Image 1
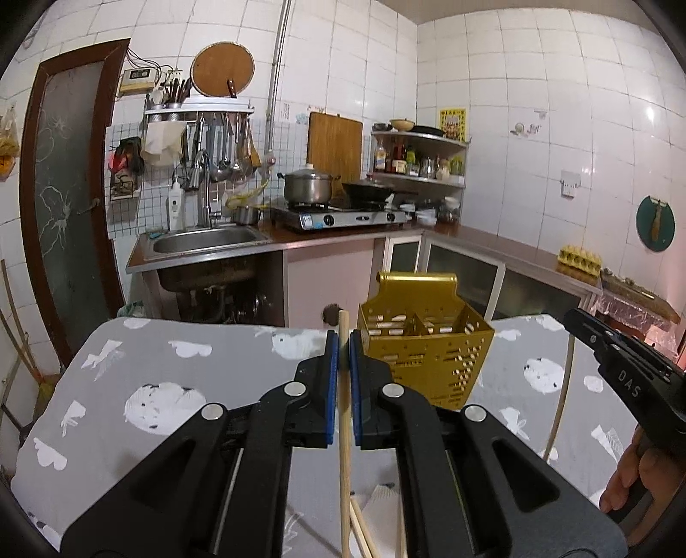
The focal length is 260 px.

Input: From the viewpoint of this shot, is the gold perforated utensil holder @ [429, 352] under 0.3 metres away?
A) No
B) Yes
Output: B
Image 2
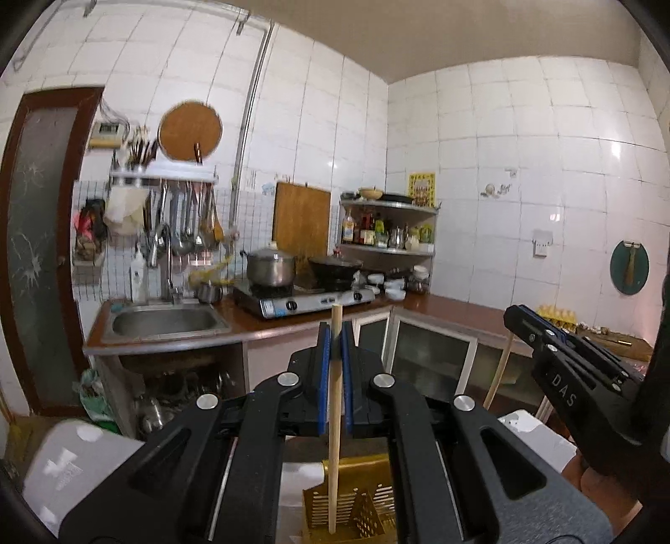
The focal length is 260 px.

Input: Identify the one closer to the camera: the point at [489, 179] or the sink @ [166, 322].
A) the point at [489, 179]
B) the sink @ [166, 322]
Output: B
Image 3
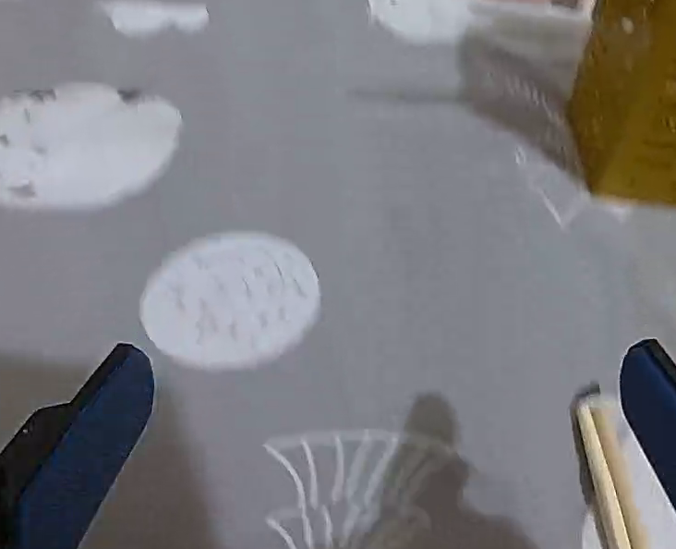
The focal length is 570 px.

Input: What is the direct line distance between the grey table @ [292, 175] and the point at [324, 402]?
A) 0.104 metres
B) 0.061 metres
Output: A
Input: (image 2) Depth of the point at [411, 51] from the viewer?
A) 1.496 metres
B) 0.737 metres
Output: A
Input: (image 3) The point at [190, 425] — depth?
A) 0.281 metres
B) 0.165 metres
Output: B
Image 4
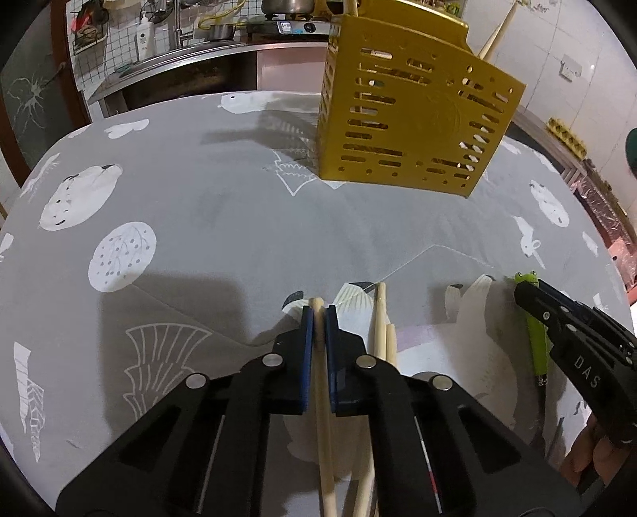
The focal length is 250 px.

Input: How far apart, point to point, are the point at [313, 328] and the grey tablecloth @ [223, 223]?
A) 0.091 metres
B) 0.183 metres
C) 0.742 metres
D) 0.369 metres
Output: A
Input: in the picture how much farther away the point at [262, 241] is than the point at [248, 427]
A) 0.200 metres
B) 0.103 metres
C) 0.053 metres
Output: B
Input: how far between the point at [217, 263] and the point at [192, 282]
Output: 0.020 metres
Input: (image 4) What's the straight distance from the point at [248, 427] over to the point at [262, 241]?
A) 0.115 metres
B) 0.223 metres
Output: A
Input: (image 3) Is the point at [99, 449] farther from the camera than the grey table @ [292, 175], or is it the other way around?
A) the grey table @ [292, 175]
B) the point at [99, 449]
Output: A
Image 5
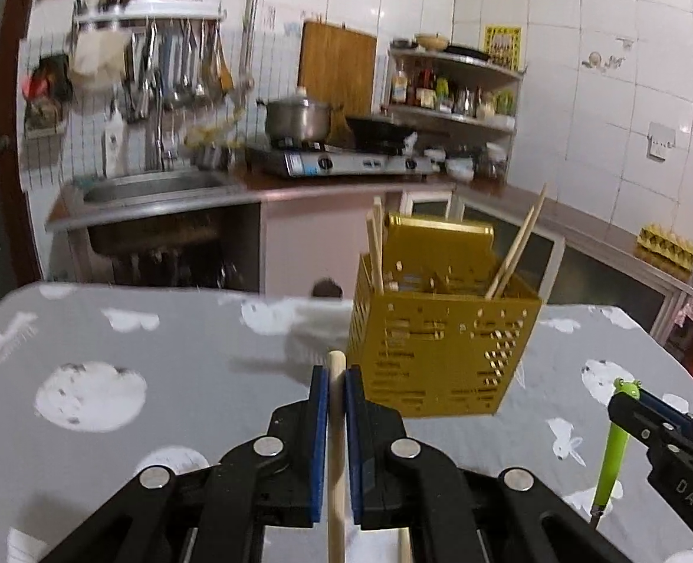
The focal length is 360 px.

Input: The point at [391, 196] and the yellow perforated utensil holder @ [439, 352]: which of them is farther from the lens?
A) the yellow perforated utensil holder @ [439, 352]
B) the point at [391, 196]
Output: B
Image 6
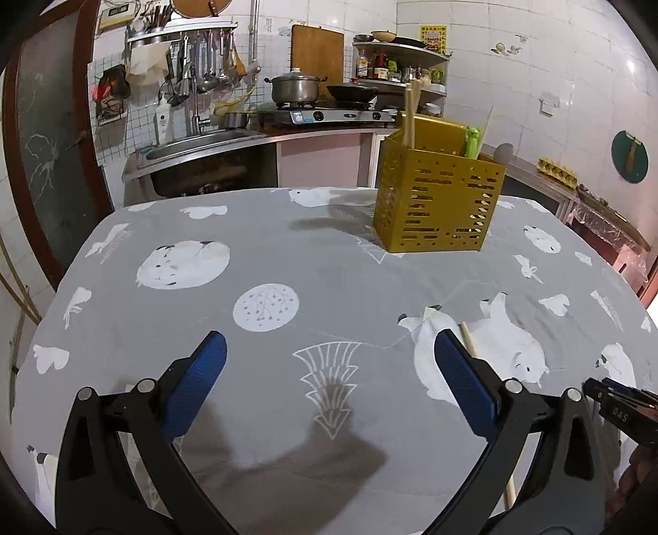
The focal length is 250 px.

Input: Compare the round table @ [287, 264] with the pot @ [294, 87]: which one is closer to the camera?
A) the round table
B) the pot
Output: A
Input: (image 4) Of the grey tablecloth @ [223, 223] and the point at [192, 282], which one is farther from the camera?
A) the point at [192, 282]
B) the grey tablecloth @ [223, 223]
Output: B
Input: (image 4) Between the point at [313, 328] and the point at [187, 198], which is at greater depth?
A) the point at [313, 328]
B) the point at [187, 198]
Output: B
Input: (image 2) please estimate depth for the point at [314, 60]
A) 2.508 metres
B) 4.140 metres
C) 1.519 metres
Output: C
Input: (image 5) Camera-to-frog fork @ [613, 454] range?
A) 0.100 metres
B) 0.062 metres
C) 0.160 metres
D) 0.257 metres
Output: C
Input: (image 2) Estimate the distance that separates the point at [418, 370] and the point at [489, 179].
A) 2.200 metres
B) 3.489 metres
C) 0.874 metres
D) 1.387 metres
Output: D
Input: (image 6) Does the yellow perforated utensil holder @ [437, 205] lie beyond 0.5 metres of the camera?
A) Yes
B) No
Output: B
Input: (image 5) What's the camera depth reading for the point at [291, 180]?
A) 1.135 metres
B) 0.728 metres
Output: A
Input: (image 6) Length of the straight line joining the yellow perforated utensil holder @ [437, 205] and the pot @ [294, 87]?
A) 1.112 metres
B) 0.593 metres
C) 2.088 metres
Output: A
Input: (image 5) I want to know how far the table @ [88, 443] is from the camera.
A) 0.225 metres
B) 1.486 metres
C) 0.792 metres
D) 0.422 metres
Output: A
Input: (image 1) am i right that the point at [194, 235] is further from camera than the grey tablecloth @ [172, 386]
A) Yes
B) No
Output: A
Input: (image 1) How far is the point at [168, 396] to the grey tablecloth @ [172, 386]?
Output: 0.019 metres
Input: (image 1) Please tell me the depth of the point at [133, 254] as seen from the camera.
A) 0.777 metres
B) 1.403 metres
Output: A
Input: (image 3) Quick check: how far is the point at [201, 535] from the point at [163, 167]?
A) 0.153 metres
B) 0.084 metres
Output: A
